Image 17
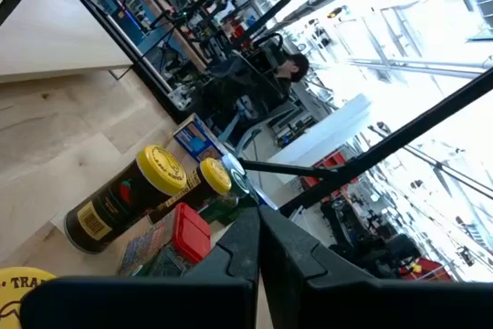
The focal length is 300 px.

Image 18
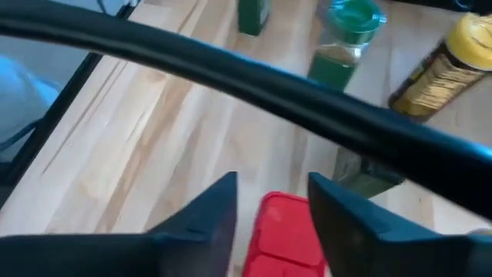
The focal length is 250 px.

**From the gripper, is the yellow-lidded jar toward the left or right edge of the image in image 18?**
right

